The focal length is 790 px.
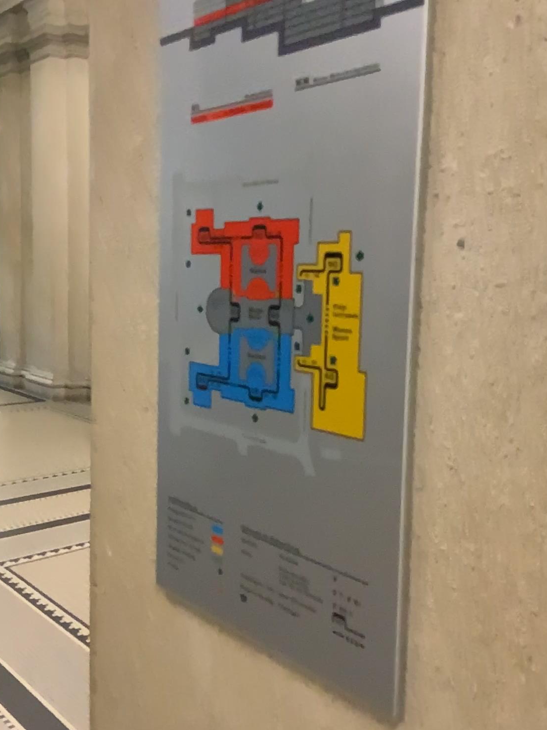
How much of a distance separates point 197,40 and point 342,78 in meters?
0.25

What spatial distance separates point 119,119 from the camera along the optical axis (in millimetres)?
1109

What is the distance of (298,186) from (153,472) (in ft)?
1.53

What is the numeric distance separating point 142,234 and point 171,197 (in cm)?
10

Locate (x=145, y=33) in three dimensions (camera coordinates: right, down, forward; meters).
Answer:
(-0.17, -0.45, 1.05)

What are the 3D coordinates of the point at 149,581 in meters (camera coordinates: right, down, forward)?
(-0.18, 0.31, 1.13)

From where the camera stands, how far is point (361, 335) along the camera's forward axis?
2.56ft

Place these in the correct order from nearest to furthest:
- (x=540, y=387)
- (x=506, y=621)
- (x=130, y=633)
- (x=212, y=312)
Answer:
(x=540, y=387), (x=506, y=621), (x=212, y=312), (x=130, y=633)

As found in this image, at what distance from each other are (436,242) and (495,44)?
0.17m

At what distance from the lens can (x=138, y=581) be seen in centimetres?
115

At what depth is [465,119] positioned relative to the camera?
0.69m

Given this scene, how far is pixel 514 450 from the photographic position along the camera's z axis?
678mm

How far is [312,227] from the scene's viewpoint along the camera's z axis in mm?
824

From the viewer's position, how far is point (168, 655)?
111cm

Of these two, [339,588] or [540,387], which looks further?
[339,588]

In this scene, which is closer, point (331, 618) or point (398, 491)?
point (398, 491)

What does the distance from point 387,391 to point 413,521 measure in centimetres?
13

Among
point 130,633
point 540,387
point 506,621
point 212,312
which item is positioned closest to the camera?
point 540,387

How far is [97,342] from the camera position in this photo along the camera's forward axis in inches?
47.6

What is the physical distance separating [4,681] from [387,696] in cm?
264

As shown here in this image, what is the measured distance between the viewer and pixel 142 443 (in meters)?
1.11

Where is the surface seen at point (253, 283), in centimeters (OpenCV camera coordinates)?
(-2, -9, 90)
